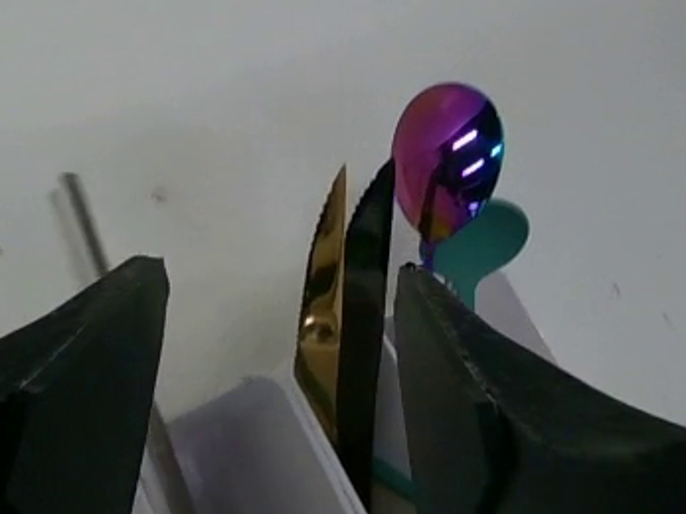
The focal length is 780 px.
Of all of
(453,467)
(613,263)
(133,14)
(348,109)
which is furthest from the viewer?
(613,263)

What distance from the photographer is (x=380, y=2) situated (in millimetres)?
499

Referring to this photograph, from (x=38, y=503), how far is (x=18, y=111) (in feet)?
1.111

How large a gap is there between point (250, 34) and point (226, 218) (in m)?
0.123

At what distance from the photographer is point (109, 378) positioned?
11.1 cm

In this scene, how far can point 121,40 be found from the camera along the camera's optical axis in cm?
41.6

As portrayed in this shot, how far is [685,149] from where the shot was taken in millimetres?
553

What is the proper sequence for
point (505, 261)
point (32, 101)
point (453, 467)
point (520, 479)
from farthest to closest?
1. point (32, 101)
2. point (505, 261)
3. point (453, 467)
4. point (520, 479)

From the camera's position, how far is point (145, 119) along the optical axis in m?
0.404

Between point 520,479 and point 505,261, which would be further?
point 505,261

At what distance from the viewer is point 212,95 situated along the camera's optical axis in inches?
16.74

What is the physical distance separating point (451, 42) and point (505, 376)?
1.470 feet

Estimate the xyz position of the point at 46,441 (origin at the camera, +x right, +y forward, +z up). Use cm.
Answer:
(-3.3, 8.5, -2.0)

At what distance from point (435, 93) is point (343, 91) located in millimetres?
194

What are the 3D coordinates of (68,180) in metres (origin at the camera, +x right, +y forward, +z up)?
(-0.136, 0.377, 0.038)

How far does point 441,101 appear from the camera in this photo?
0.271 metres

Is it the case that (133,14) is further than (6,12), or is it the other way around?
(133,14)

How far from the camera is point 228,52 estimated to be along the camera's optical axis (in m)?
0.440

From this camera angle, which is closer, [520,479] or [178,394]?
[520,479]

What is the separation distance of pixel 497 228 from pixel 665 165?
30.3cm

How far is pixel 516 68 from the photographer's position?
0.522 meters

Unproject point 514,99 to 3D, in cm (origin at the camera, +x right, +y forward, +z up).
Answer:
(11.3, 51.0, 10.4)

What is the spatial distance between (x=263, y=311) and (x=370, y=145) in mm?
125
